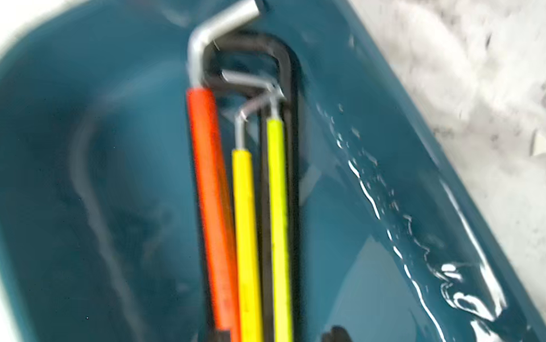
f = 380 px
Is the camera more than 50 centimetres away from the point at (320,278)? No.
What distance separates the point at (333,108) from the camera? Reply in plain English. The z-distance from the camera to the point at (333,108) is 21.1 centimetres.
Next, the distance between the point at (12,101) and the point at (234,195). Reply in plain English. The actual distance between the point at (12,101) and the point at (234,195) is close to 10.6 centimetres.
Which one is more in the foreground, the point at (62,89) or the point at (12,101)? Reply in plain English. Between the point at (62,89) and the point at (12,101), the lens is nearest to the point at (12,101).
Estimate depth: the point at (168,52). Reply in plain English. The point at (168,52) is at a depth of 21.5 centimetres.
How far apart, point to point, are the point at (62,89) and the point at (320,278)? Reply in plain English. The direct distance between the point at (62,89) and the point at (320,278) works out to 15.9 centimetres.
Work out how far the point at (234,195) is from the camera's viewpoint. Reply in plain English. The point at (234,195) is at a depth of 20.1 centimetres.
